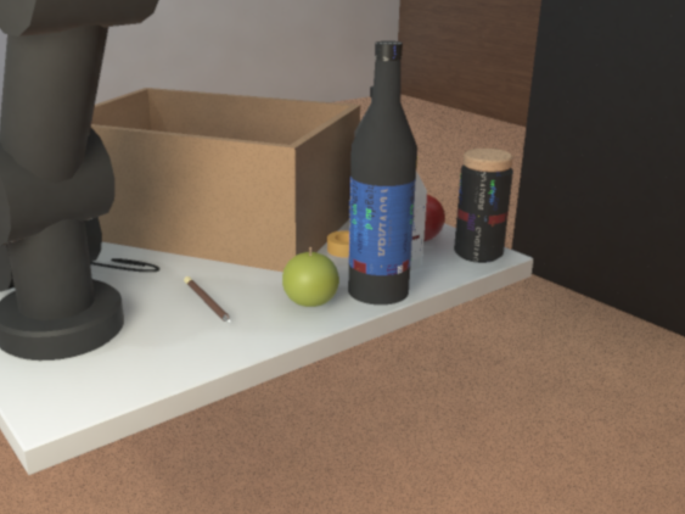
Question: How far apart, point to point, are the point at (531, 137) and the pen at (208, 300)? Answer in inches.
Answer: 67.2

Question: Depth ordering question: the point at (531, 137) in front of the pen at (208, 300) relative to the camera? True or false?
Answer: False

Question: From the point at (329, 206), how far is the point at (245, 133)? Answer in inches.
Answer: 9.2

Question: how far away is the bottle at (382, 189) from the camera in this shot
Answer in inches.
Answer: 33.7

Question: What's the spatial distance between the point at (191, 210) and the bottle at (382, 189)? Answer in inches.
Answer: 11.5

Question: Measure the point at (257, 112) to the point at (229, 129), straight line. Answer in inches.
Answer: 2.4

Question: Give me the depth of the point at (191, 210). Answer in inches.
Answer: 39.7

Question: From the camera's point of view, is the point at (245, 133) or the point at (85, 316) farther away?
Answer: point at (245, 133)

